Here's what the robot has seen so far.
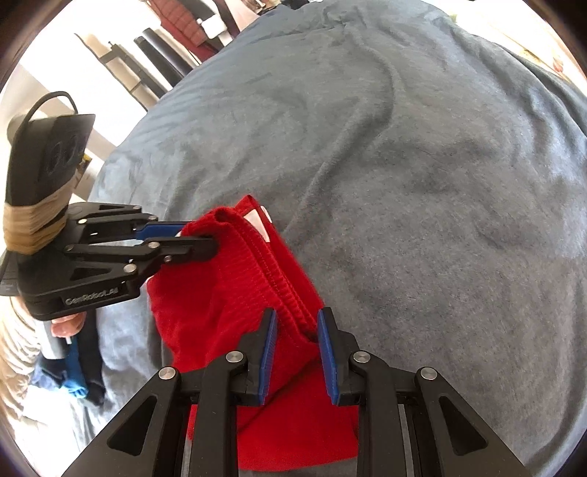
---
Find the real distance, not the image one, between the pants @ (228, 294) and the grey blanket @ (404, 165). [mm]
153 millimetres

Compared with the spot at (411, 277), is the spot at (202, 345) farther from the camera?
Yes

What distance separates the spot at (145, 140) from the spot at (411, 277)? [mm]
767 millimetres

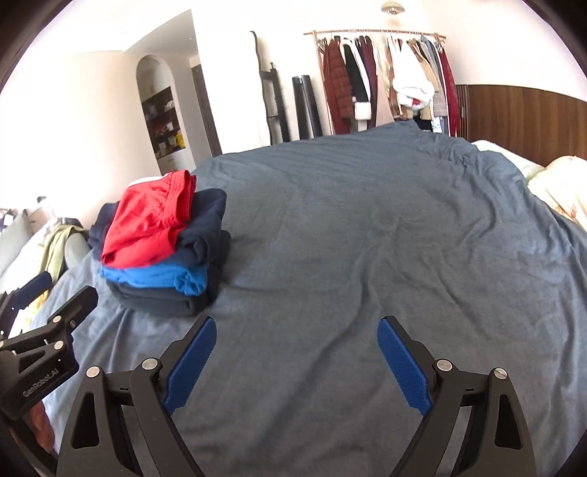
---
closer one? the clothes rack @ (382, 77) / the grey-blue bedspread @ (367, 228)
The grey-blue bedspread

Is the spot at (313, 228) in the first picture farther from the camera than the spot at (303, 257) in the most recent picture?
No

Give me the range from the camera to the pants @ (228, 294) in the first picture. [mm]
143 millimetres

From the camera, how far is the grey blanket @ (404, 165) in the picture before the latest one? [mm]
143 millimetres

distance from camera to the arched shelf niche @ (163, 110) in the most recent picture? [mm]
2731 millimetres

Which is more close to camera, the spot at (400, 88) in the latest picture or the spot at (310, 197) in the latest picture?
The spot at (310, 197) in the latest picture

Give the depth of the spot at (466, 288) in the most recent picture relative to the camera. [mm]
242 millimetres

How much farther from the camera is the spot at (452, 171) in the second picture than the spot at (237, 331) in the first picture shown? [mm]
433 millimetres

